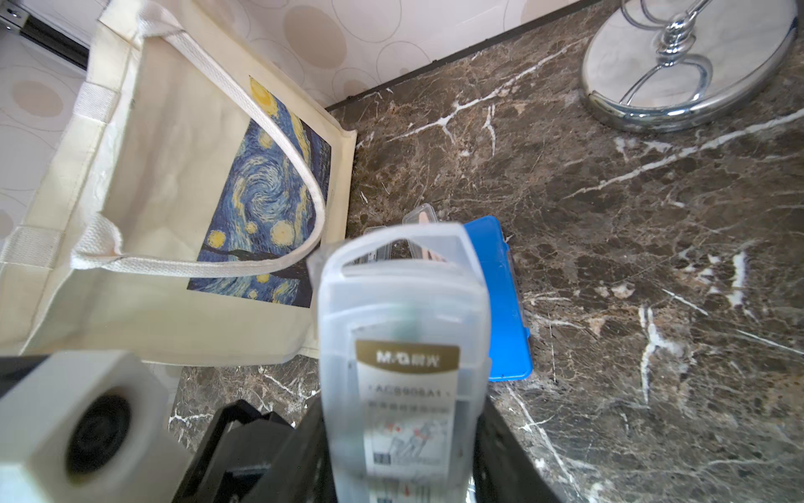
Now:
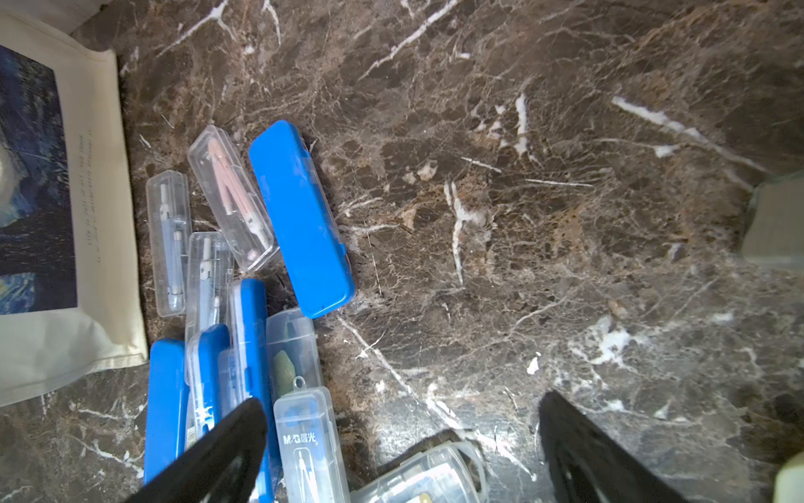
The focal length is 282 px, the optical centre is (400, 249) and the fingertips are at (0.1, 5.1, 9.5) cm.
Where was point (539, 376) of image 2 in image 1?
out of view
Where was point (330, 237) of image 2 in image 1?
[519, 320]
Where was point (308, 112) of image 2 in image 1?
[509, 212]
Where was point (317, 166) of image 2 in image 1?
[511, 256]
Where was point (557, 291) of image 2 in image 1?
[765, 450]
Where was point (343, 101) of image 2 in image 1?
[544, 211]
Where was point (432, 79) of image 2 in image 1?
[640, 216]
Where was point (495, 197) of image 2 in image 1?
[697, 335]
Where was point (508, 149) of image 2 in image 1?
[718, 297]
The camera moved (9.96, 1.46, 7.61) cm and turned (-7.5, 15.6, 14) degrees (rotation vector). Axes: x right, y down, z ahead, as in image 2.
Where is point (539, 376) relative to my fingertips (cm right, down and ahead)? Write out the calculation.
In image 1: out of view, so can't triangulate
Depth by eye ~ 18.4 cm
Right of the camera ~ 9.1 cm
Down from the camera ~ 7.7 cm
From the fingertips = (right, down, depth) - fingertips = (9.1, 7.7, 18.4) - (0.1, 5.1, 9.5) = (9.0, 2.6, 8.9) cm
If I closed now, would that point be between the fingertips? no
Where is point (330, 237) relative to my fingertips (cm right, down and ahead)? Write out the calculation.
In image 1: (519, 320)
Lens distortion: small
Corrected for the turn = (519, 320) rotated by (7.5, -15.6, -14) degrees = (443, 259)
Parallax in x = 443 - 330 = 113 px
Pixels from centre = 443 - 400 = 43 px
Depth = (focal length * move right - pixels from centre * move ahead) / parallax = (282 * 9.96 - 43 * 7.61) / 113 = (2808.72 - 327.23) / 113 = 2481.49 / 113 = 22.0 cm
Right of the camera = (x - centre x) * depth / focal length = (330 - 400) * 22.0 / 282 = -5.5 cm
Down from the camera = (y - centre y) * depth / focal length = (237 - 249) * 22.0 / 282 = -0.9 cm
From the fingertips = (right, down, depth) - fingertips = (-5.5, -0.9, 22.0) - (0.1, 5.1, 9.5) = (-5.6, -6.0, 12.5) cm
If I closed now, would that point be between the fingertips? no
